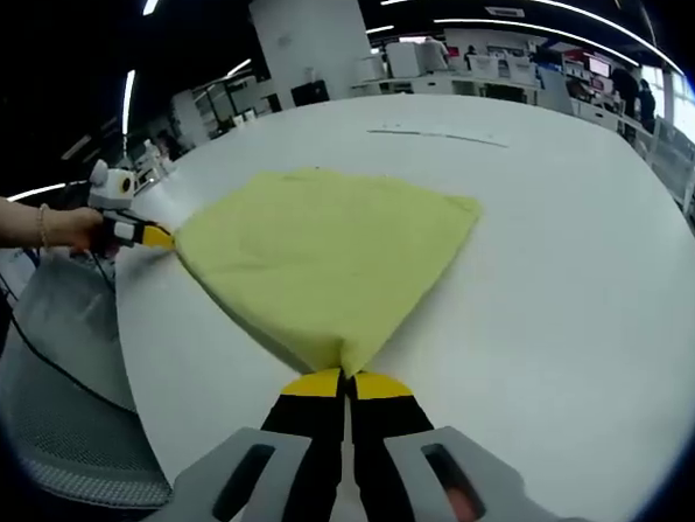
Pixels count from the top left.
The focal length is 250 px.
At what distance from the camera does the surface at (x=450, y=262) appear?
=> It's 17.5 cm away.
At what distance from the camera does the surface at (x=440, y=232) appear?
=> It's 19.1 cm away.
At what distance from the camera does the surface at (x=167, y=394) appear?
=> It's 13.7 cm away.
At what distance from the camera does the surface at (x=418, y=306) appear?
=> It's 15.6 cm away.
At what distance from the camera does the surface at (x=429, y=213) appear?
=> It's 21.5 cm away.
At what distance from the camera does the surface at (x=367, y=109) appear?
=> It's 70.2 cm away.
